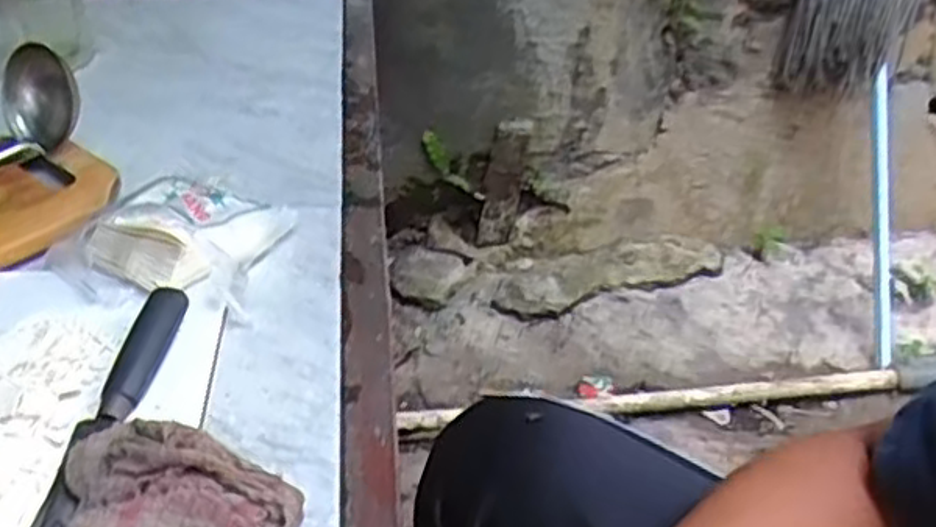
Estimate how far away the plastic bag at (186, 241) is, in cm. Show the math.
Edges: (45, 265), (296, 214)
Real size ≈ 19.1 cm
Size in the image = sqrt((296 - 45)^2 + (265 - 214)^2) = 256 px
Focal length ≈ 910 px
Distance from the camera = focal length * real size / size in the image = 910 * 19.1 / 256 = 67.9 cm
